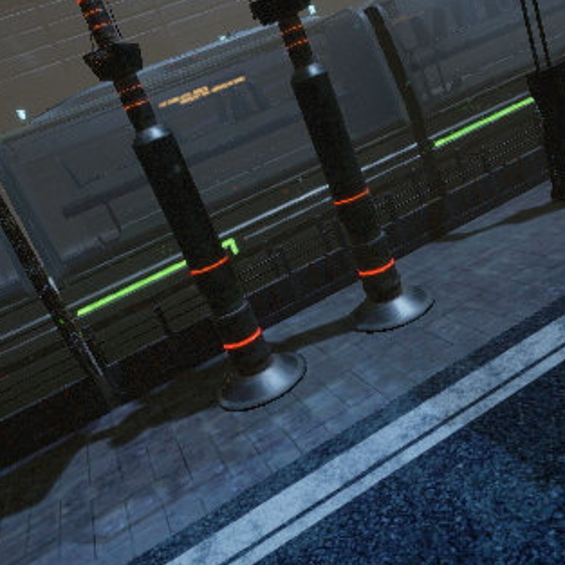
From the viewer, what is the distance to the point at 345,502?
19.0 feet

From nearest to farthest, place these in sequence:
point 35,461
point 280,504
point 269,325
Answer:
1. point 280,504
2. point 35,461
3. point 269,325

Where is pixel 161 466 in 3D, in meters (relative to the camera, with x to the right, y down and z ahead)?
(-1.57, 2.41, 7.75)

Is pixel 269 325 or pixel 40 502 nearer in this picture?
pixel 40 502

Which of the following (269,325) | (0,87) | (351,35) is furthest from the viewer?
(0,87)

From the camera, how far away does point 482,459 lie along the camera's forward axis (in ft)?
18.3

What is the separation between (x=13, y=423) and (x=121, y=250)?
499cm

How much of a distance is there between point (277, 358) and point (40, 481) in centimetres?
387

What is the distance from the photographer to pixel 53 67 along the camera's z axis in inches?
1241

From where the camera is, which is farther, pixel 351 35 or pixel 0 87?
pixel 0 87

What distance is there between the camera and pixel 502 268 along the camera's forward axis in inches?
362

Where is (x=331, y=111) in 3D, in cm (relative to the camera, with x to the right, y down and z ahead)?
(72, -245, 814)

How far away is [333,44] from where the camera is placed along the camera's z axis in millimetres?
13679

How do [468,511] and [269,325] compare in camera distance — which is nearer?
[468,511]

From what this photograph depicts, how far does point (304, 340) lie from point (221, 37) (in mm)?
29279

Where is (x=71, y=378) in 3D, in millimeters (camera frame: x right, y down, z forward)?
(-3961, 1797, 11189)

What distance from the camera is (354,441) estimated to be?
6.62m

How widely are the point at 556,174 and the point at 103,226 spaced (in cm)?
1233

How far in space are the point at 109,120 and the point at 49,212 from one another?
6.16m

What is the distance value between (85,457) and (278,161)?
659 centimetres

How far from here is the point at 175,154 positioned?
7.59 m

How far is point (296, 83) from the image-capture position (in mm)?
8065

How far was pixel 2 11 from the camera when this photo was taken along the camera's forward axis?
30.7m
